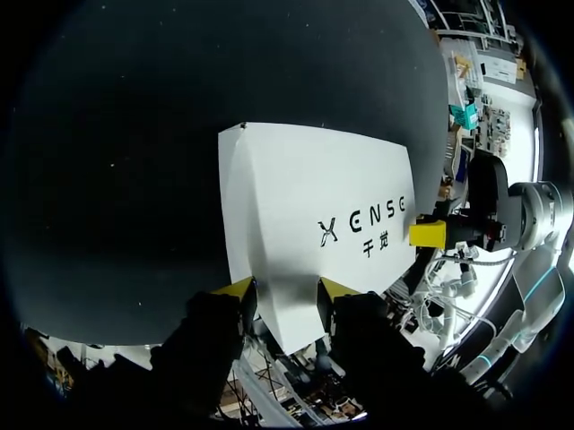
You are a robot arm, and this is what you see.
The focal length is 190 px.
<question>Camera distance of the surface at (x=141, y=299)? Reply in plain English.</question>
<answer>I'd say 112 millimeters.</answer>
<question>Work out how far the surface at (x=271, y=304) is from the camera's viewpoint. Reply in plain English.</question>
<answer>Its depth is about 103 millimeters.</answer>
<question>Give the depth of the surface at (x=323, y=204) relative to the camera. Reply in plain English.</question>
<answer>Approximately 117 millimeters.</answer>
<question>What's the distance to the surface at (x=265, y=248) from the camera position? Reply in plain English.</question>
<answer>Maybe 98 millimeters.</answer>
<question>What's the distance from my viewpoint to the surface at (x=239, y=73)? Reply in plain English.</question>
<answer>About 104 millimeters from the camera.</answer>
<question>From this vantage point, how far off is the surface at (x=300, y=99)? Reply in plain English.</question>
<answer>Looks like 137 millimeters.</answer>
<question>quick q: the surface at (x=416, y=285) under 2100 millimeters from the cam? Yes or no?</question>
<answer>yes</answer>
